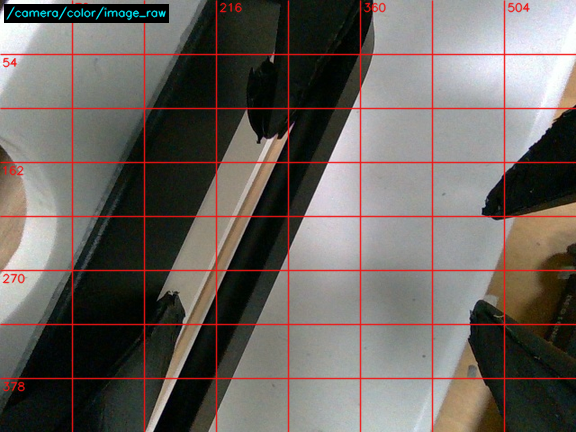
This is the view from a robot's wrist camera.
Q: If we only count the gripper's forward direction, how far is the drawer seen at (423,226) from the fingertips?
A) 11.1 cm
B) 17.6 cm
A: A) 11.1 cm
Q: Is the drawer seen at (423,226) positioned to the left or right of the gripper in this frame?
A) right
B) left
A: A) right
